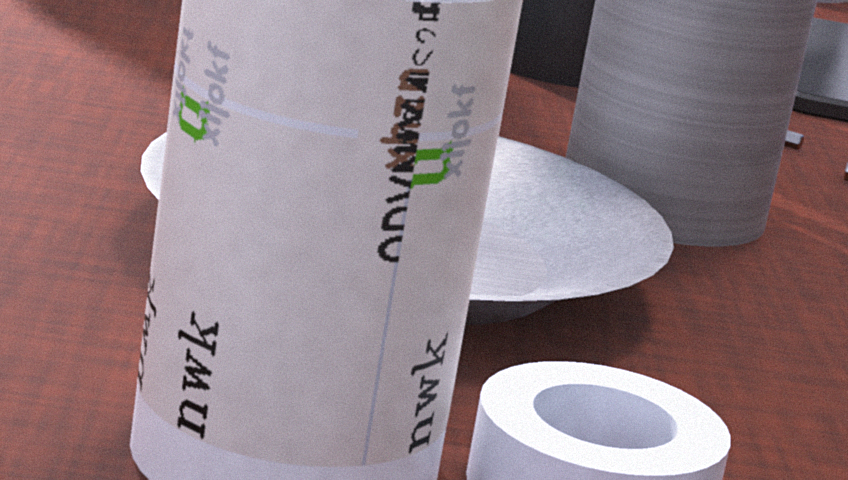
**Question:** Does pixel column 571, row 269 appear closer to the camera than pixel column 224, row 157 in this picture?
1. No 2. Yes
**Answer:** 1

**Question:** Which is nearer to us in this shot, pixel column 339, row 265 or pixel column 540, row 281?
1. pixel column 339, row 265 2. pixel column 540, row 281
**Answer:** 1

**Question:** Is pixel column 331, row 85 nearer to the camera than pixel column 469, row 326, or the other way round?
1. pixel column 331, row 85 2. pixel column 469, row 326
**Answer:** 1

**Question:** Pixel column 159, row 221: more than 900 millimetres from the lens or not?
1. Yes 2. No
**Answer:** 2

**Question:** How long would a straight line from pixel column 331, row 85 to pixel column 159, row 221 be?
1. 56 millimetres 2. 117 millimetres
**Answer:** 1

